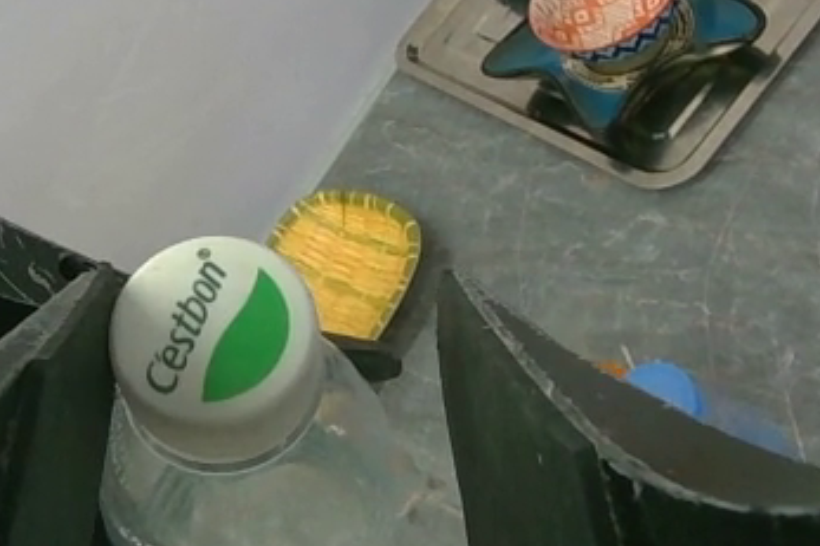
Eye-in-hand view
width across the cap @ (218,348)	3.0 cm
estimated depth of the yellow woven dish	79.4 cm
